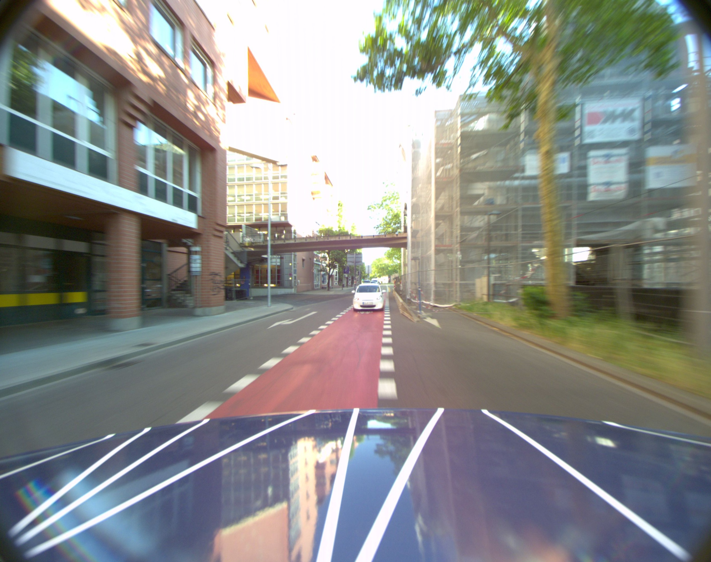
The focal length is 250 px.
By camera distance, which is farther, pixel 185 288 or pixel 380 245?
pixel 380 245

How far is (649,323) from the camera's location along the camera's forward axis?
14.6 ft

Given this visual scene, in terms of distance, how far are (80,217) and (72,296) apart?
400cm

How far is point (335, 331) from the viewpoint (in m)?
8.67

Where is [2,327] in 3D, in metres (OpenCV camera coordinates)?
(-11.10, 1.37, 7.80)

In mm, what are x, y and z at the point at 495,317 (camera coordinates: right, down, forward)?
(4970, 1192, 8932)

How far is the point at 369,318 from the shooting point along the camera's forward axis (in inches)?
453

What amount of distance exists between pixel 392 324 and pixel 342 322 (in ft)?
7.31

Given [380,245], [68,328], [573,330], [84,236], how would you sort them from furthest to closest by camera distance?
[380,245] > [84,236] > [68,328] > [573,330]

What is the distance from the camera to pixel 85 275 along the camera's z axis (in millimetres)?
9962

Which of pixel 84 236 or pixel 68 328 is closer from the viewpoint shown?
pixel 68 328

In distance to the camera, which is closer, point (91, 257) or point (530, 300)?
point (530, 300)

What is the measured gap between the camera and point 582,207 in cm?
1275

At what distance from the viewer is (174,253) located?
16983mm

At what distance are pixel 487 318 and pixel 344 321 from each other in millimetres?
5724

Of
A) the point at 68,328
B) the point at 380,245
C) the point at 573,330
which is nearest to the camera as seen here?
the point at 573,330

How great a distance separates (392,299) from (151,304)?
1683 cm

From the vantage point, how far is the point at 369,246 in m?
23.7

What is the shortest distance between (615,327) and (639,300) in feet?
2.49

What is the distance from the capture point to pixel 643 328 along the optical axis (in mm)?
4890

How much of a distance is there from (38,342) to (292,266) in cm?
2929

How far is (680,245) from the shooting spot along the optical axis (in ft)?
13.1

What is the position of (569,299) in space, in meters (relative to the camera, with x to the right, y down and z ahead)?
(5.28, 0.38, 6.22)
